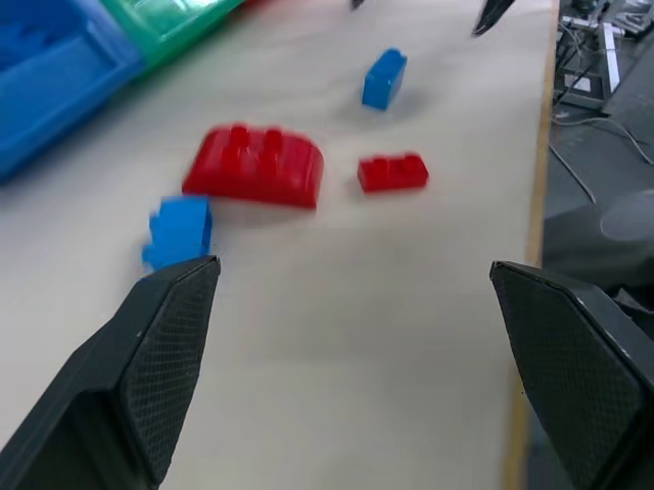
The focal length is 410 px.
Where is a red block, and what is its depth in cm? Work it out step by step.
Position in the image: (273, 165)
Opposite edges: (196, 157), (322, 172)
Apparent size = √((322 - 196)² + (172 - 157)²) = 127 px
Actual size ≈ 5.9 cm
Distance from the camera = focal length · actual size / apparent size = 410 · 5.9 / 127 = 19.0 cm
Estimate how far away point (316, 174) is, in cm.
18.9
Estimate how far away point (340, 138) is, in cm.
22.0
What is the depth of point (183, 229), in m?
0.161
